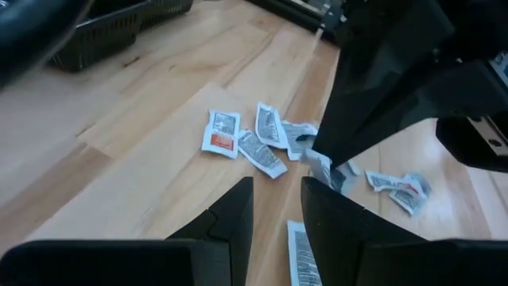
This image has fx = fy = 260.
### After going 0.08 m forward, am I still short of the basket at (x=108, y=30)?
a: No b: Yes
b

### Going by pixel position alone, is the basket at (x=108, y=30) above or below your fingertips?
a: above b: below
a

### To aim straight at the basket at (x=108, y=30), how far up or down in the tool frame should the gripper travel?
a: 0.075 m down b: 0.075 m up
b

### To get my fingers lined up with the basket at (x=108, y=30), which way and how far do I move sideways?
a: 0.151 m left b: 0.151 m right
a

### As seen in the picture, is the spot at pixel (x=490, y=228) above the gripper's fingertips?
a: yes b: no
b

